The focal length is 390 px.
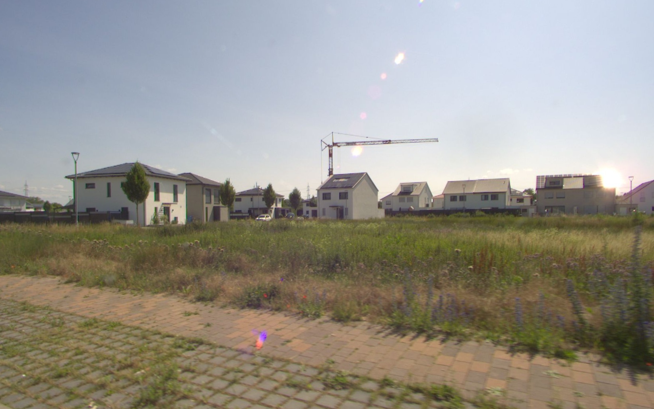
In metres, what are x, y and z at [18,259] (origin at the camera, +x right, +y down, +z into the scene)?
(-8.37, 1.42, 10.10)

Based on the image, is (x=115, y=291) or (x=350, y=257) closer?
(x=115, y=291)

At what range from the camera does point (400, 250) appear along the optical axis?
13506mm

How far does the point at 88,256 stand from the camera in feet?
31.9

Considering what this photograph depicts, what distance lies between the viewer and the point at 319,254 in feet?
43.4

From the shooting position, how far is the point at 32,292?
23.7 ft

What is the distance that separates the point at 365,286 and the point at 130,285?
466cm

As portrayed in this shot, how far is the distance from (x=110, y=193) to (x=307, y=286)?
4885 cm

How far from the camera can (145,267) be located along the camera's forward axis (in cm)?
799

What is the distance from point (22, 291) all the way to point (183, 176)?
60440mm

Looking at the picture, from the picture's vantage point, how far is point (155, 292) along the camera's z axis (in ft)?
22.8

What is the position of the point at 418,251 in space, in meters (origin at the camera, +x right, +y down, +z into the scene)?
(3.35, 1.67, 14.46)

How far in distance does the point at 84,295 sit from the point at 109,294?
433 millimetres

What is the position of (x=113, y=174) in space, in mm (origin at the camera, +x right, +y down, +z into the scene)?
(-26243, -3564, 46741)

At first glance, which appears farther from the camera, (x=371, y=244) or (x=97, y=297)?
(x=371, y=244)

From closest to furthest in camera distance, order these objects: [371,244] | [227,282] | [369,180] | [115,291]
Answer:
[227,282] < [115,291] < [371,244] < [369,180]

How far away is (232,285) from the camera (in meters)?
7.02

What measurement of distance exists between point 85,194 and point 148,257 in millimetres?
47990

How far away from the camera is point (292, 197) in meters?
78.8

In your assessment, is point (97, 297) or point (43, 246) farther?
point (43, 246)

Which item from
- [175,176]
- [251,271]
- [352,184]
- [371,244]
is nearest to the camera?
[251,271]

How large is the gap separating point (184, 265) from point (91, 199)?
47024 mm

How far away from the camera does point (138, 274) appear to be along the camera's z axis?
301 inches
